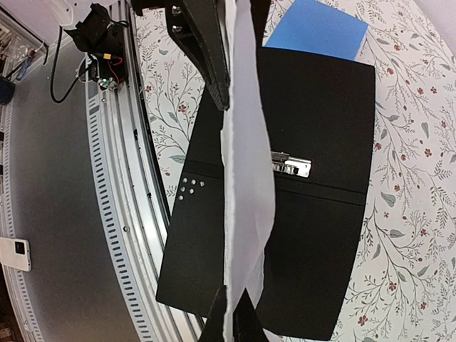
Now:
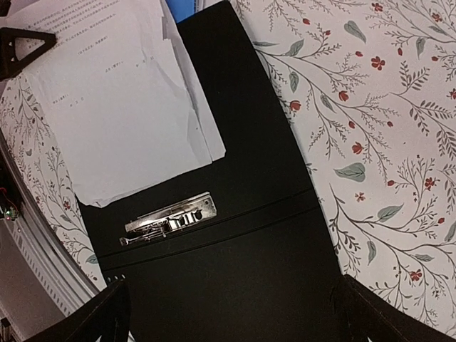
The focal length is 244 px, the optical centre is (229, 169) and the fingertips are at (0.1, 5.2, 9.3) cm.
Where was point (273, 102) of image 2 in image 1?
[370, 137]
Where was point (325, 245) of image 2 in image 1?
[356, 231]
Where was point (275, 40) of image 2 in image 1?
[385, 106]
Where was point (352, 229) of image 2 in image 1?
[373, 231]
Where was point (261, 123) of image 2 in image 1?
[359, 143]
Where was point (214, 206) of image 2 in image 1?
[308, 171]
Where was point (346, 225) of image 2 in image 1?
[372, 226]
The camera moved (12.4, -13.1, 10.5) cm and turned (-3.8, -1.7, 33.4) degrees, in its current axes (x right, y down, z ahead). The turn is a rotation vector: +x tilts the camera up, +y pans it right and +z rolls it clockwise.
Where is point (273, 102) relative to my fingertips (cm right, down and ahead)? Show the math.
Match in image 1: (370, 137)
Lens distortion: too large to triangulate
Estimated depth ≈ 23.6 cm
Right of the camera ≈ 4.4 cm
Down from the camera ≈ -6.8 cm
From the fingertips = (right, down, depth) - fingertips = (4.4, -6.8, 23.6) - (0.1, 5.2, 9.3) = (4.3, -12.0, 14.3) cm
Between the fingers? no
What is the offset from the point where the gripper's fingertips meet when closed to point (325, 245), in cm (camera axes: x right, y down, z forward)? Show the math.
Match in image 1: (356, 231)
Lens distortion: too large to triangulate
Estimated depth ≈ 22.8 cm
Right of the camera ≈ 9.8 cm
Down from the camera ≈ 7.8 cm
From the fingertips = (right, down, depth) - fingertips = (9.8, 7.8, 22.8) - (0.1, 5.2, 9.3) = (9.7, 2.6, 13.5) cm
Between the fingers? no
